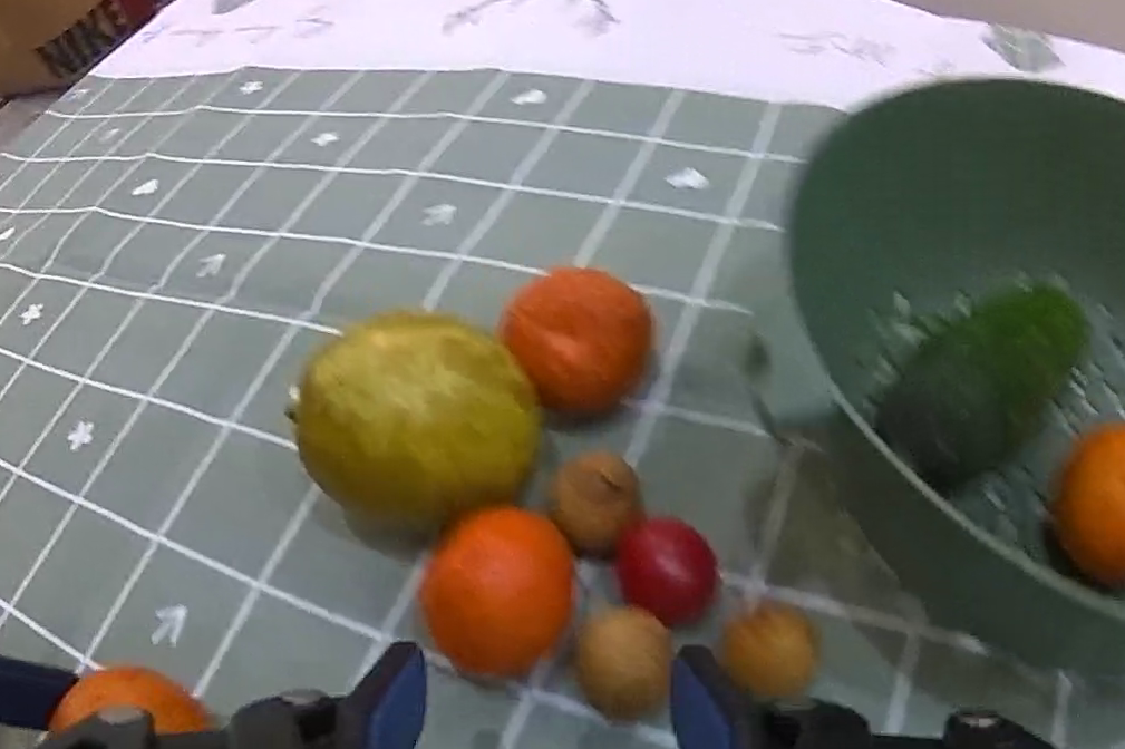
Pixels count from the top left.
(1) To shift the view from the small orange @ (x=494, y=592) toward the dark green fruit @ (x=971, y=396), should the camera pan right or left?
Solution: right
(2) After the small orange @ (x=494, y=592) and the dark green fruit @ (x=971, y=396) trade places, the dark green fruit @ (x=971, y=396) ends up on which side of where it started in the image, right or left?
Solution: left
